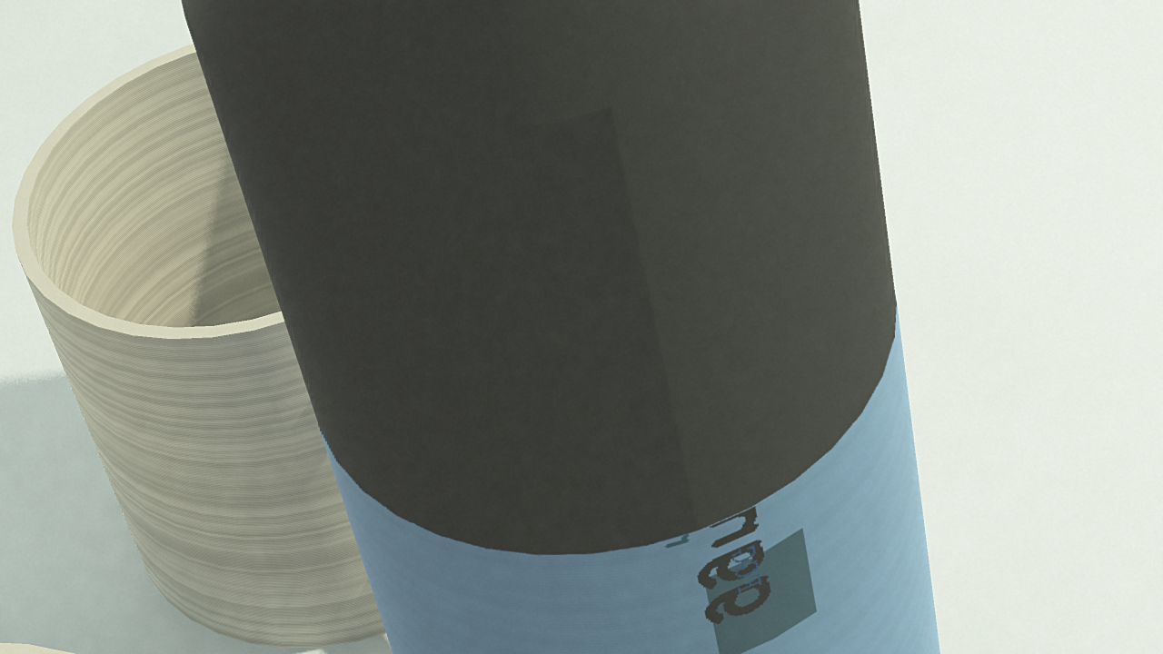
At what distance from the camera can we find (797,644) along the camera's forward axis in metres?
0.43

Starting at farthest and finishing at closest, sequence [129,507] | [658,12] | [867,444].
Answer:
[129,507] > [867,444] > [658,12]

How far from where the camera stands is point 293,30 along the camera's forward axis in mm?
357

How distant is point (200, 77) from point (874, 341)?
238 mm

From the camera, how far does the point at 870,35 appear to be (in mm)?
718

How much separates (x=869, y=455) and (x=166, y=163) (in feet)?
0.80

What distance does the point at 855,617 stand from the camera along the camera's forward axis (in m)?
0.44

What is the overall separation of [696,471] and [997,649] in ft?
0.65

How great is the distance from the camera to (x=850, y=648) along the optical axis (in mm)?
439

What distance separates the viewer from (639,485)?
0.40 metres

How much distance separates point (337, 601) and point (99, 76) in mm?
214

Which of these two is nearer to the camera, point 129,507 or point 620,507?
point 620,507

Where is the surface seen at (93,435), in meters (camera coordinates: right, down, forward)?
(-0.099, 0.022, 0.595)

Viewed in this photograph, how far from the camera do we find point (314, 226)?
376 mm

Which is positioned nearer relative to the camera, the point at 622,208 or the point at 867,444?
the point at 622,208

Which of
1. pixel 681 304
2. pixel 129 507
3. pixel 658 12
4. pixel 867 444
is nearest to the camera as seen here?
pixel 658 12

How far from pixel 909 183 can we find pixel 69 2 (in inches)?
9.57

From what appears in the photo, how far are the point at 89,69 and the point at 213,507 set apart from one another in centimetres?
21.5

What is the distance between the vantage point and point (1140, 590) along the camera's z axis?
582 millimetres

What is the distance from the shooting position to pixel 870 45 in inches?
28.16

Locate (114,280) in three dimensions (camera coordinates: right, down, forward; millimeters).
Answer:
(-99, -10, 621)

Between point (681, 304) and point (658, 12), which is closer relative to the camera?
point (658, 12)

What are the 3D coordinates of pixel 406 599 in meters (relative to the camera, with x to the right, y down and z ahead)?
(-0.026, 0.040, 0.434)
